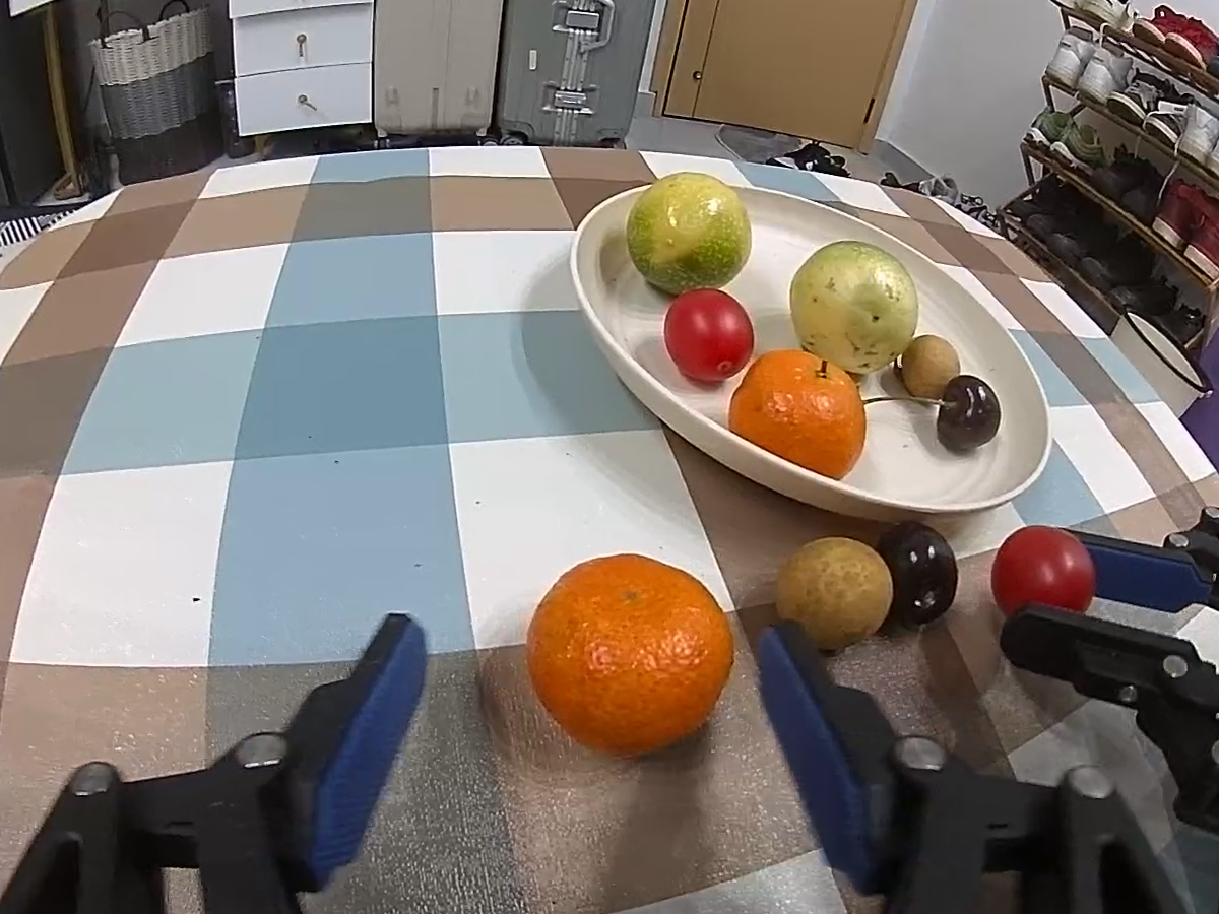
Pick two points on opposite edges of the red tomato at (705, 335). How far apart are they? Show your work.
True span ≈ 3.2 cm
Opposite edges: (669, 354), (746, 315)
Apparent span = √((746 - 669)² + (354 - 315)²) = 86 px
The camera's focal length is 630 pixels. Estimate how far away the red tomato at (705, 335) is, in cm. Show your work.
Distance = focal length · true span / apparent span = 630 · 3.2 / 86 = 23.4 cm
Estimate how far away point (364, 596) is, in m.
0.16
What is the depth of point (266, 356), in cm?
22.0
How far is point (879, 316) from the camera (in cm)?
21.9
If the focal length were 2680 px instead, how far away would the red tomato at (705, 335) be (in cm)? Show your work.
Distance = focal length · true span / apparent span = 2680 · 3.2 / 86 = 99.7 cm
